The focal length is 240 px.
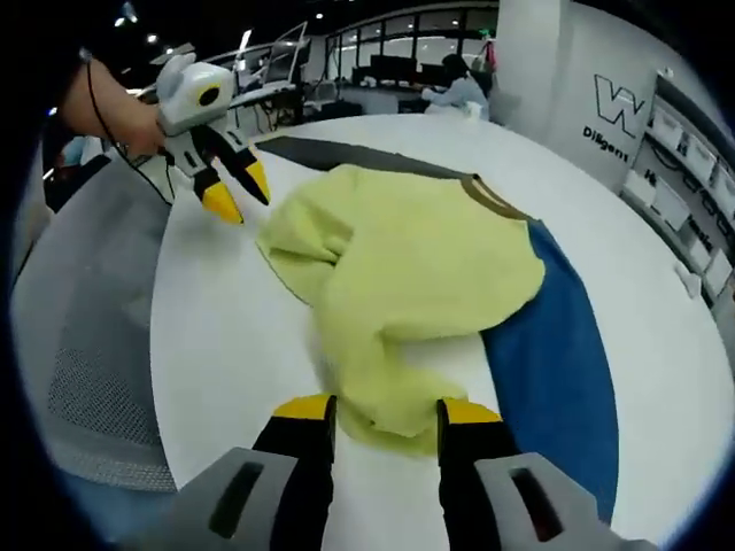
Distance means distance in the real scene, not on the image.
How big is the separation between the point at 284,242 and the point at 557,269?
0.27 meters

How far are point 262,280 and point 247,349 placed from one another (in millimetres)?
64

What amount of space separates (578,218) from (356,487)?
1.580ft

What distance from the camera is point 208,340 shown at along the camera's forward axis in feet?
0.49

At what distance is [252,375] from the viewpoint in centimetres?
13.8

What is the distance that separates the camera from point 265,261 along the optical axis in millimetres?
206

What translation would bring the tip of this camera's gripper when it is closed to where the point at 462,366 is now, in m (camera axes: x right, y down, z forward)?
(0.043, -0.002, 0.023)

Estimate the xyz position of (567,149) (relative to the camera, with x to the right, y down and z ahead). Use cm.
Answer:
(183.4, -134.7, 156.1)

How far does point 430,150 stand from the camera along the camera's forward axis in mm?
418

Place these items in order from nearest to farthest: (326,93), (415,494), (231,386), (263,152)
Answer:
(415,494) → (231,386) → (263,152) → (326,93)

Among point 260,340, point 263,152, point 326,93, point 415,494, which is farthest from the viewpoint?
point 326,93

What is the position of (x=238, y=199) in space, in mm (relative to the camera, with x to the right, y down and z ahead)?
(-198, -123, 282)

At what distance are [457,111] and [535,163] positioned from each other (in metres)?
1.59

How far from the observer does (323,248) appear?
0.20 meters

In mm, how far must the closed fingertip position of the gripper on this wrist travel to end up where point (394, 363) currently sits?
19

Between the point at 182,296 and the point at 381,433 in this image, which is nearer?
the point at 381,433

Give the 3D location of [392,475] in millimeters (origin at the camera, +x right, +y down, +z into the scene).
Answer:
(6, 105, 105)

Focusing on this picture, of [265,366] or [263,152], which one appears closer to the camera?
[265,366]

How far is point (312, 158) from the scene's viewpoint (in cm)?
36.5

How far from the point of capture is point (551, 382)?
0.14 m

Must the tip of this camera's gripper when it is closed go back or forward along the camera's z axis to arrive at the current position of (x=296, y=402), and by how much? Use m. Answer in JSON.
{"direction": "back", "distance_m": 0.032}

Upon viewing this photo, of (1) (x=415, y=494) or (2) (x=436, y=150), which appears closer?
(1) (x=415, y=494)

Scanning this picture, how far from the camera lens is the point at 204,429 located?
10.8 centimetres

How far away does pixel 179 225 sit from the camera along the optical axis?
0.812ft

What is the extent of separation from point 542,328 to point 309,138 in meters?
0.56

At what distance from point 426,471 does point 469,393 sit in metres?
0.06

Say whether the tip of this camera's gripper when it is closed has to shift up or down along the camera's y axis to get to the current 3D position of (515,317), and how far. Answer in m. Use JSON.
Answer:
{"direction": "up", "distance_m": 0.031}
